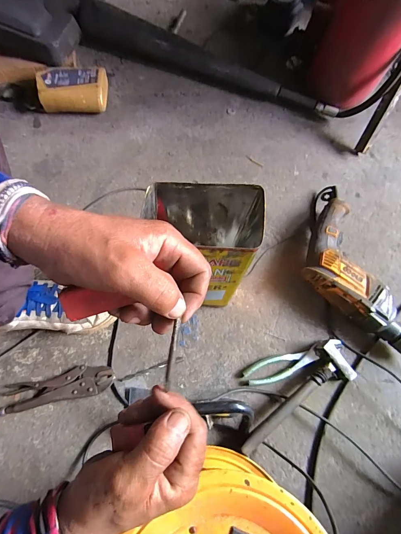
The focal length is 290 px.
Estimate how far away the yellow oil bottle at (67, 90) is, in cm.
76.1
